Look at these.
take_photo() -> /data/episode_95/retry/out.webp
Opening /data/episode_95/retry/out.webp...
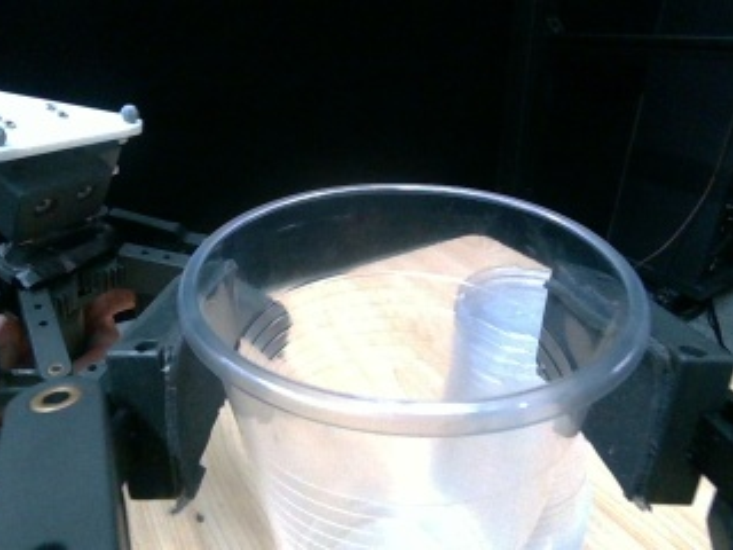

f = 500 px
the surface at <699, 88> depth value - 1.19 m
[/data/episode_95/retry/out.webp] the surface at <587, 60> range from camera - 1.31 m
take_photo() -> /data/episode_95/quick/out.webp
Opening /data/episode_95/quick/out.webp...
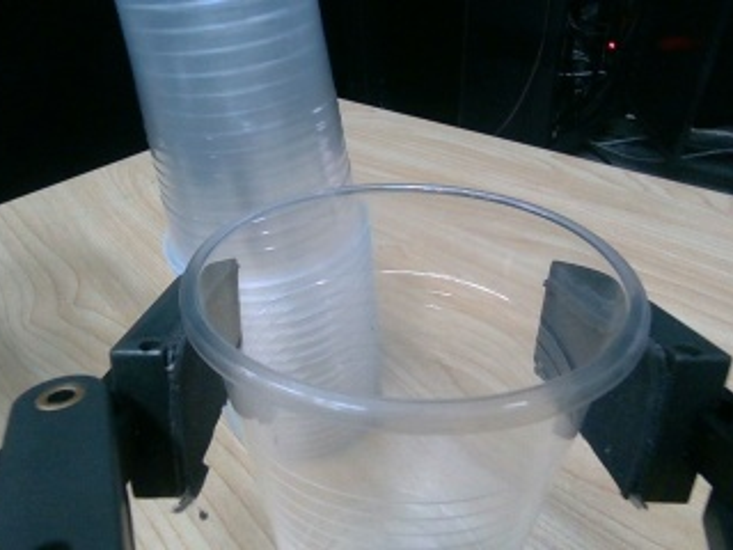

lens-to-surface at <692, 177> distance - 1.54 m
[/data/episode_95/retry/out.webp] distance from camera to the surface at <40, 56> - 0.73 m
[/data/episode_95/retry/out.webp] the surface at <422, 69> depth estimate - 1.16 m
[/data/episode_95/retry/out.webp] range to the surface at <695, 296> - 1.44 m
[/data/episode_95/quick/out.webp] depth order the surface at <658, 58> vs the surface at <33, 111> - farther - the surface at <658, 58>
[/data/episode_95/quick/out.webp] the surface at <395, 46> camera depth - 1.43 m
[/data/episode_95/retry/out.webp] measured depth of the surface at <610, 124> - 1.34 m
